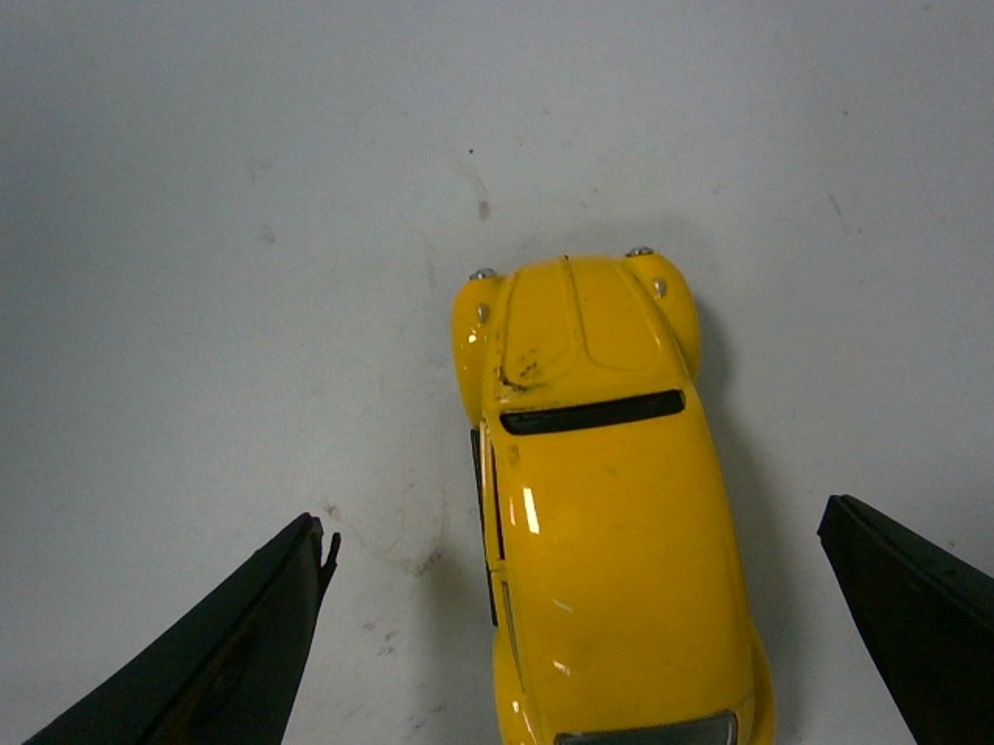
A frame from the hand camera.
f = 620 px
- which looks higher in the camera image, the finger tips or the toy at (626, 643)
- the finger tips
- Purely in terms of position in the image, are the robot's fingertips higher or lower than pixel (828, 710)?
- higher
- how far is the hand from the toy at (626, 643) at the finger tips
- 23 mm
